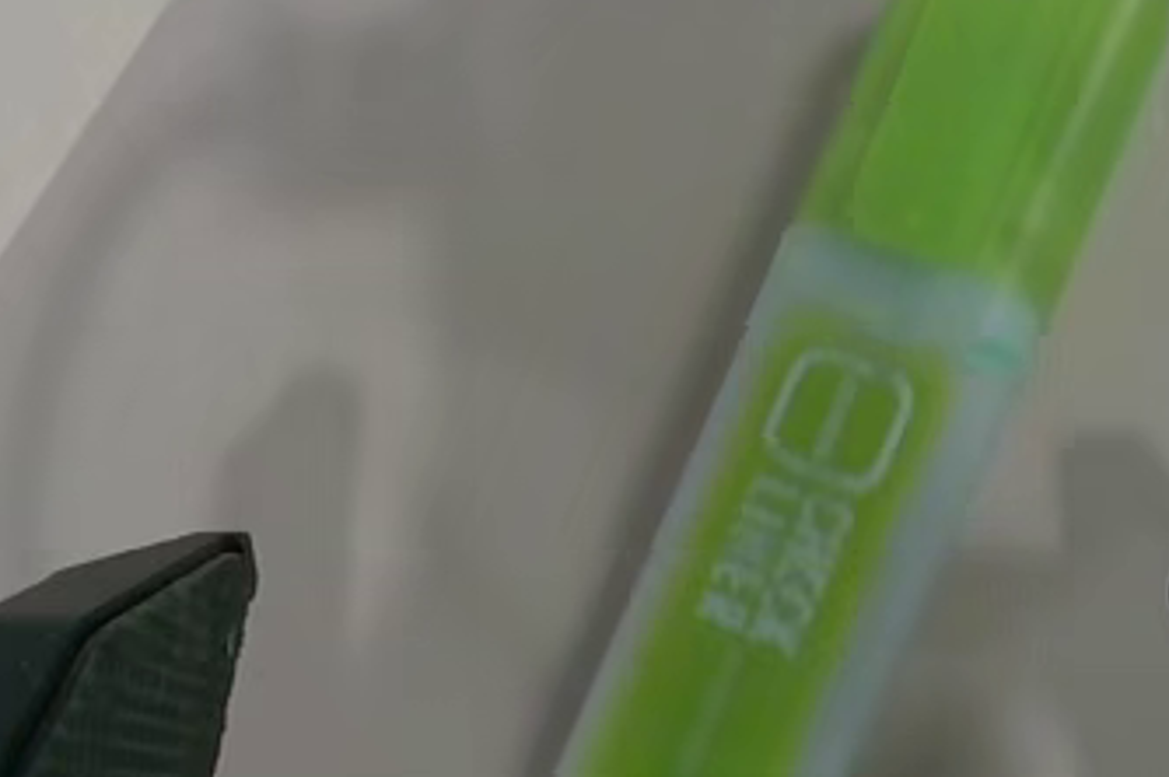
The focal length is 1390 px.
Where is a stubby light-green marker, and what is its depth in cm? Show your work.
Position in the image: (841, 530)
Endpoints: (705, 438), (945, 543)
Size in pixels = √((945 - 705)² + (543 - 438)²) = 262 px
Actual size ≈ 2.4 cm
Depth = focal length · actual size / size in pixels = 1390 · 2.4 / 262 = 12.7 cm
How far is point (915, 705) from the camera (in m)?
0.132
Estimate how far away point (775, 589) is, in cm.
12.3
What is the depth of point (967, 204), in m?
0.120
